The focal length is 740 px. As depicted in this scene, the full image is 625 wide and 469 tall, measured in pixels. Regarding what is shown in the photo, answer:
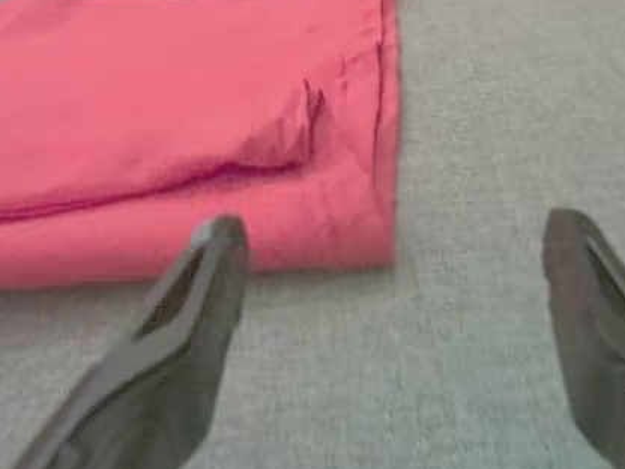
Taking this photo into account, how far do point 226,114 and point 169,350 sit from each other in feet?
0.55

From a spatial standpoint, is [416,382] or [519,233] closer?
[416,382]

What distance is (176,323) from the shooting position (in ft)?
0.29

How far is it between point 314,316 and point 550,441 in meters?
0.06

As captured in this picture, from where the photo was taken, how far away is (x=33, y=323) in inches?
7.78

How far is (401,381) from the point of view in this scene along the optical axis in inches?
6.63

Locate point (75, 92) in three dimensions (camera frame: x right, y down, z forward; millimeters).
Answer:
(-88, -53, 284)

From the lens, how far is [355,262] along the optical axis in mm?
191

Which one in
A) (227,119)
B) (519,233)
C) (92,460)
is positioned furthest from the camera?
(227,119)

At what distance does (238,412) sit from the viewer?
0.17m

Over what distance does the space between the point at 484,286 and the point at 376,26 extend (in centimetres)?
13.7

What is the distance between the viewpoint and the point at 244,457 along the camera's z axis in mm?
162

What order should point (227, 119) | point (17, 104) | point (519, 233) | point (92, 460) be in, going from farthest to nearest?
point (17, 104) > point (227, 119) > point (519, 233) > point (92, 460)

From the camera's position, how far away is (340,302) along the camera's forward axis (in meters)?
0.19

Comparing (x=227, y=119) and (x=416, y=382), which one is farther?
(x=227, y=119)

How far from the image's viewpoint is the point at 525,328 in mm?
173

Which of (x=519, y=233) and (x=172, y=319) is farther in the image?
(x=519, y=233)

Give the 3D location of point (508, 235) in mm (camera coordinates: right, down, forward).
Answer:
(52, 0, 194)

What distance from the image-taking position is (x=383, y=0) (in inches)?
11.83

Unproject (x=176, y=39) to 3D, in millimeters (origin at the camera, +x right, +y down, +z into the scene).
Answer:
(-56, -80, 308)

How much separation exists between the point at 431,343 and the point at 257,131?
8.0cm

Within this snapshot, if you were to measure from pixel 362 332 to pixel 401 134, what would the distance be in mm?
79
